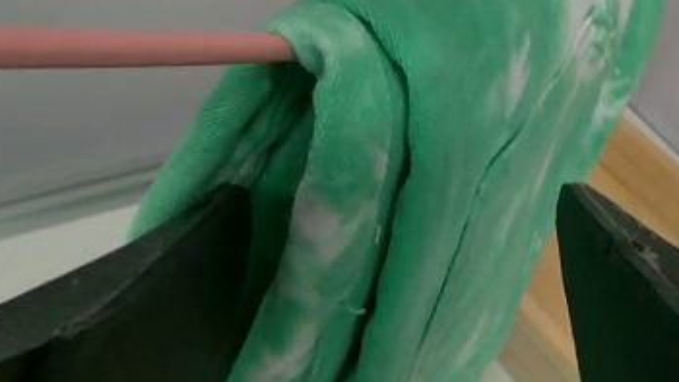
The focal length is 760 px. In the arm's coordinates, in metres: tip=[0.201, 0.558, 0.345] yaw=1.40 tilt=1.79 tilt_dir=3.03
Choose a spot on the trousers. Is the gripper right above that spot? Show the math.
Trousers: at (421, 130)
Where the gripper would land: (401, 200)
Gap right in the image ≈ -0.001 m
Gap up in the image ≈ 0.000 m
Image right, in the arm's axes = (cos(yaw), sin(yaw)) = (cos(1.40), sin(1.40)) = (0.170, 0.985)
Image up, in the arm's axes = (-sin(yaw), cos(yaw)) = (-0.985, 0.170)
Move = gap right × image right + gap up × image up = -0.001 × (0.170, 0.985) + 0.000 × (-0.985, 0.170) = (0.000, -0.001) m
Target = tip + move = (0.201, 0.558) + (0.000, -0.001) = (0.201, 0.557) m
Length of the move = √(0.000² + (-0.001)²) = 0.001 m
Lined up (within 0.02 m)? 0.001 < 0.02, so yes
